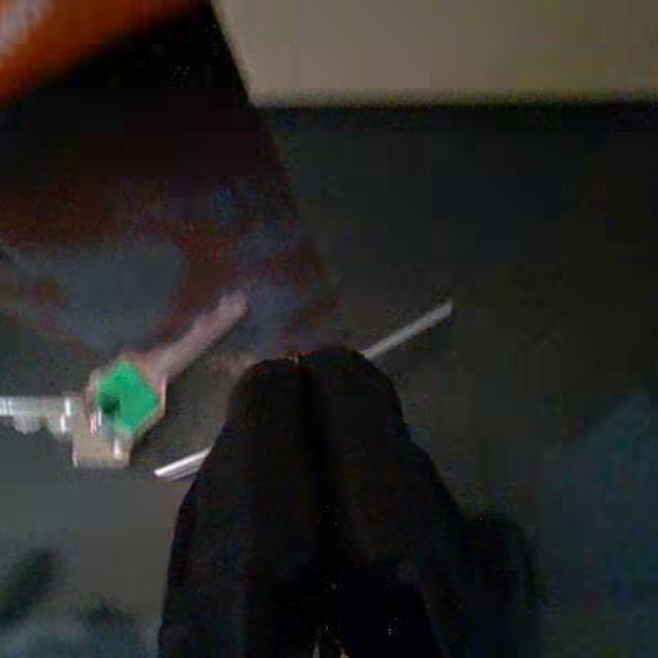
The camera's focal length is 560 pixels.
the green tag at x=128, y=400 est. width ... 1.4 centimeters
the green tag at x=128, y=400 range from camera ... 14.3 centimeters
